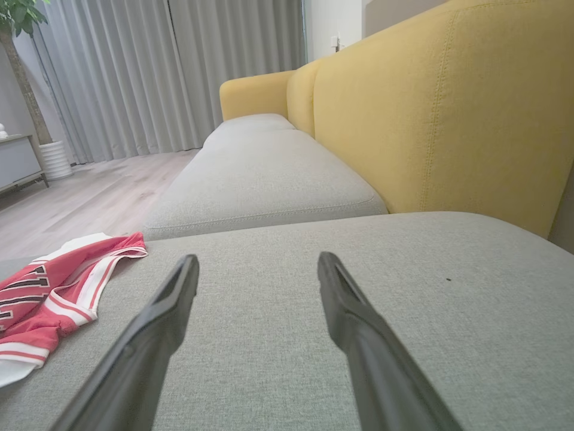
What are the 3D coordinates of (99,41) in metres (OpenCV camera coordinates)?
(-2.115, -1.983, 3.206)

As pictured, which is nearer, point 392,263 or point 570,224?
point 392,263

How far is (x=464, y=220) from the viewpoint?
454 millimetres

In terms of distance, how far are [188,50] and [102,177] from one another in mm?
1760

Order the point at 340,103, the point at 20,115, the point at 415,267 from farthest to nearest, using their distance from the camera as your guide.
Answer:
the point at 20,115
the point at 340,103
the point at 415,267

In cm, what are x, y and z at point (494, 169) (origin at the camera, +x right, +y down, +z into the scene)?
(37.9, -8.3, 58.3)

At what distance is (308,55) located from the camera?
3.319 meters

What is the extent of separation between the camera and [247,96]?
275.3 centimetres

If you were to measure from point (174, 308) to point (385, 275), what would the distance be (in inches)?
10.66

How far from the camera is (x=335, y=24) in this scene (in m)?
2.203

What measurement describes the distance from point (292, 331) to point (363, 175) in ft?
2.218

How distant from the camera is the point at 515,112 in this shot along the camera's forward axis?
21.42 inches

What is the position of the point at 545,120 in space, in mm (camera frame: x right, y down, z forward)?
(445, -163, 553)

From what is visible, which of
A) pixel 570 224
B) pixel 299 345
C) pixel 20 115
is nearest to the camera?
pixel 299 345

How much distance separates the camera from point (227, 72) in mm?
3504

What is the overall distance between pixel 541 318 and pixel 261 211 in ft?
1.508

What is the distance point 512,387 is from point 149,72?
13.312ft

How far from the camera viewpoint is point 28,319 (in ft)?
0.802

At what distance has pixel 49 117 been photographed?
319.9cm

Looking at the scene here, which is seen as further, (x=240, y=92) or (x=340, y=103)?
(x=240, y=92)

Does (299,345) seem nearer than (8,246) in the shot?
Yes

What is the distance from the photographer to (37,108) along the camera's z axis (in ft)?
9.089

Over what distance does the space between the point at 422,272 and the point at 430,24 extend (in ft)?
1.567
